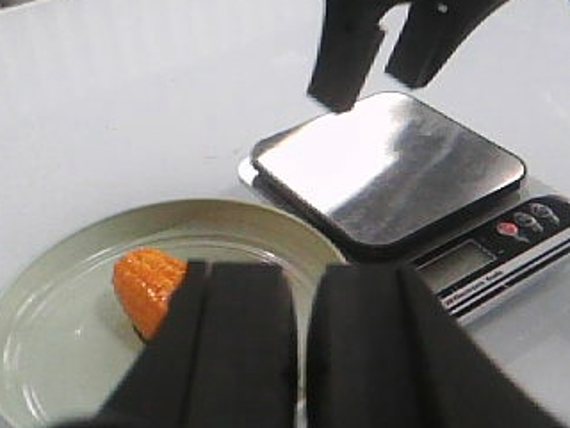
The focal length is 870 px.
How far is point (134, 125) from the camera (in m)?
0.691
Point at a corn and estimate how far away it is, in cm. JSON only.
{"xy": [146, 275], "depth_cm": 46.8}
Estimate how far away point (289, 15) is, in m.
0.862
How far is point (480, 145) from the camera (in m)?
0.572
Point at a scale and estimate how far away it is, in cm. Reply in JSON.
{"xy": [387, 175], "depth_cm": 54.5}
